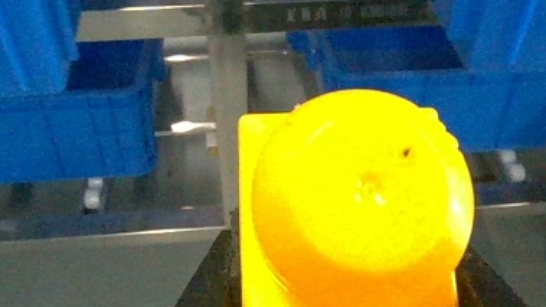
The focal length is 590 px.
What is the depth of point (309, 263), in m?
0.07
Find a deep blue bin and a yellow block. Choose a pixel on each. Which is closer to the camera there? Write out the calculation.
Deep blue bin: at (85, 131), depth ≈ 85.5 cm
Yellow block: at (357, 199), depth ≈ 7.0 cm
Depths: 7.0 < 85.5
Answer: yellow block
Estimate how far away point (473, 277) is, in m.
0.08
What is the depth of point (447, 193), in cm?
7.2
